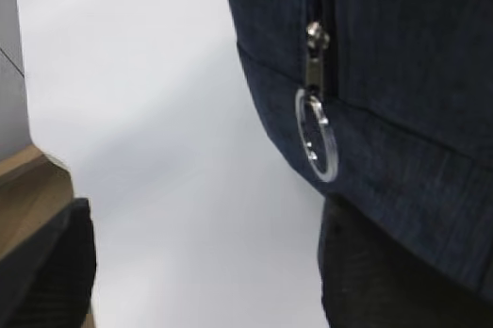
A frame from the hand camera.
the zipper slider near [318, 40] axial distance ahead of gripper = 0.023 meters
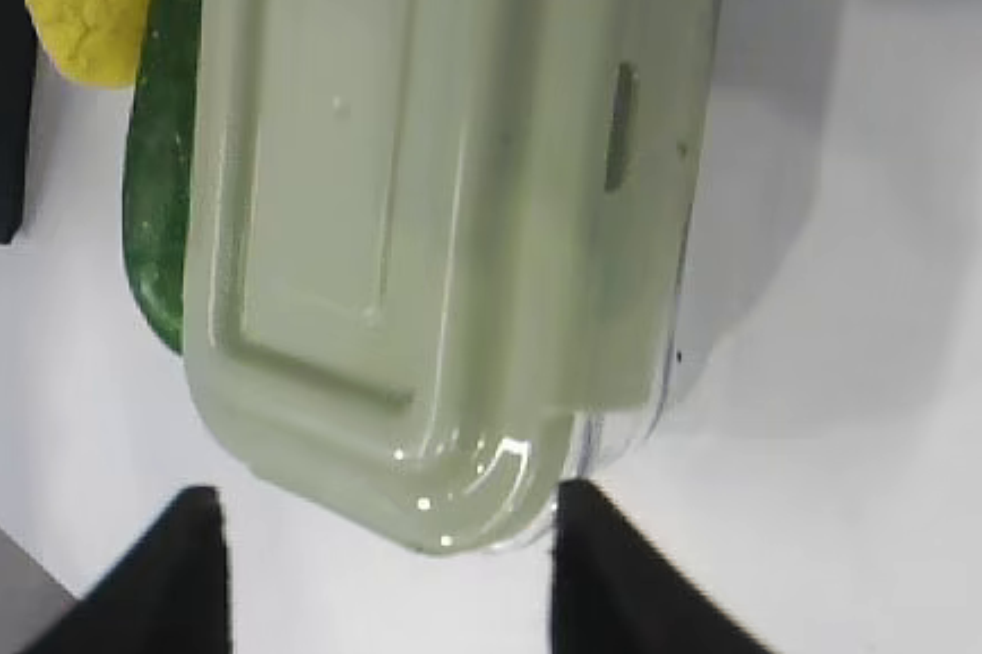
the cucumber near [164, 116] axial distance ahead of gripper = 0.180 meters
